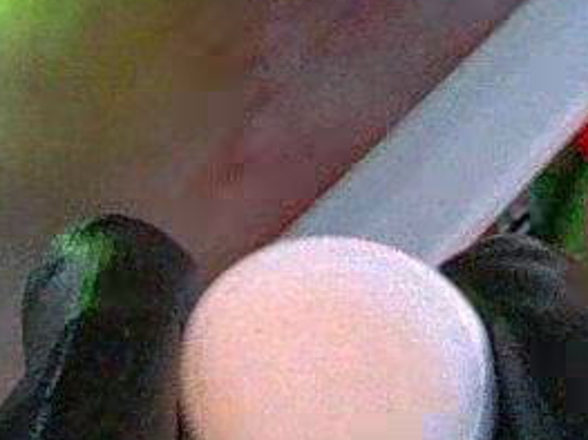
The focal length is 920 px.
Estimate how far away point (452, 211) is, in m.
0.21
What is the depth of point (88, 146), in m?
0.26
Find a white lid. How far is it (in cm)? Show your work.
Pixel: (336, 380)
Endpoints: (182, 403), (490, 403)
Span in pixels = 490 - 182 = 308 px
Actual span ≈ 2.6 cm
Distance from the camera = focal length * actual span / span in pixels = 920 * 2.6 / 308 = 7.8 cm
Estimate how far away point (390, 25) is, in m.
0.27
